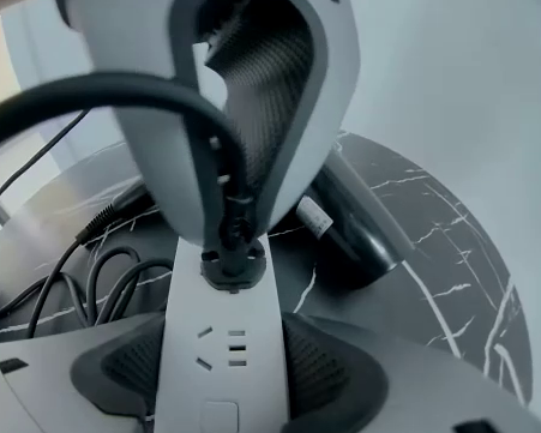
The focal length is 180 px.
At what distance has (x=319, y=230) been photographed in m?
0.119

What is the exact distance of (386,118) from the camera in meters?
0.346

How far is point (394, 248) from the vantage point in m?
0.098

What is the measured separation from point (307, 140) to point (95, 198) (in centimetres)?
27.1

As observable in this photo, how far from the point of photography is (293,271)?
133 mm

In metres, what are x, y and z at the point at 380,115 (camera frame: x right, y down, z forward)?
(0.249, -0.216, 0.354)

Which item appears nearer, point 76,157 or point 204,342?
point 204,342

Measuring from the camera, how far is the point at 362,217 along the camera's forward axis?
0.355ft

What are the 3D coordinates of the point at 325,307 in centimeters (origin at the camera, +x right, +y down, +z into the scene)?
(3.9, 6.1, 11.6)

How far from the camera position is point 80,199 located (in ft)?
0.563

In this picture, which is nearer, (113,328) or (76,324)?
(113,328)

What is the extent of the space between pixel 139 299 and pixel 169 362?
7.7 cm

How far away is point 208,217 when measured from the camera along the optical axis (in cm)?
7.0

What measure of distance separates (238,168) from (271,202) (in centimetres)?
2.3

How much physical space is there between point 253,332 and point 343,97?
0.107 m

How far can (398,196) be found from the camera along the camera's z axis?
0.218 m

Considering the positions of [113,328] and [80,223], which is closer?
[113,328]
